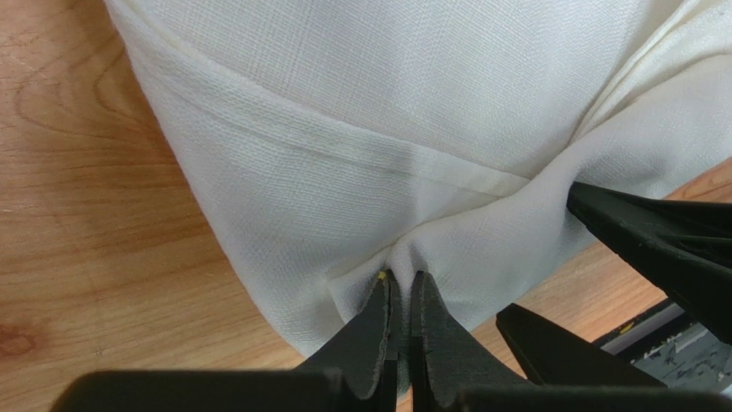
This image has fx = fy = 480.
**What's the range from the camera to the napkin at <406, 88>? Reply in plain English.**
Roughly 134 millimeters from the viewpoint.

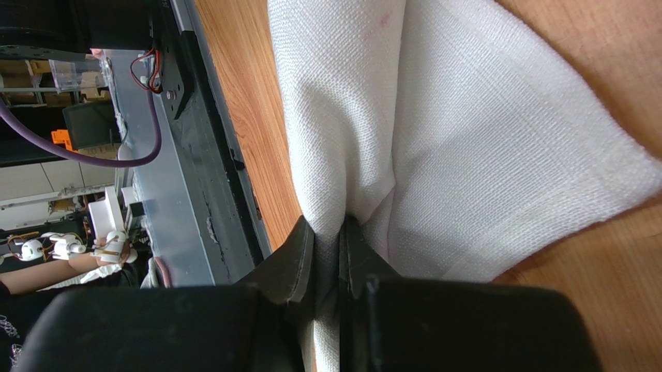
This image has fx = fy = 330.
**What's the range from the camera to the surface at <401, 41>? Reply in plain English.**
Roughly 116 millimeters from the viewpoint.

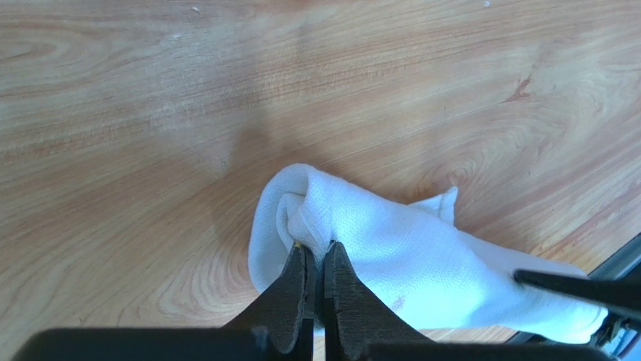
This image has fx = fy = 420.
**What's the range from the camera to the surface at <370, 150>? Reply in plain English.**
Roughly 183 millimeters from the viewpoint.

